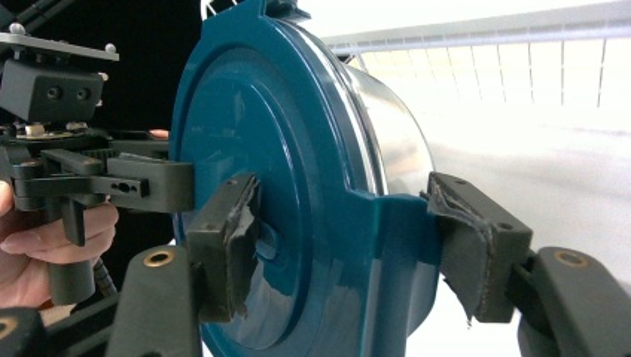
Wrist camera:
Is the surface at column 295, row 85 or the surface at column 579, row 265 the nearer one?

The surface at column 579, row 265 is nearer the lens.

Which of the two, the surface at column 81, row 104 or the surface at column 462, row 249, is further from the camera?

The surface at column 81, row 104 is deeper.

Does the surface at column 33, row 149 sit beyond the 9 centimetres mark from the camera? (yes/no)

Yes

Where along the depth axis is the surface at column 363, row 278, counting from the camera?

Roughly 7.1 centimetres from the viewpoint.

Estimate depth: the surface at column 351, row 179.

Approximately 7.3 centimetres.

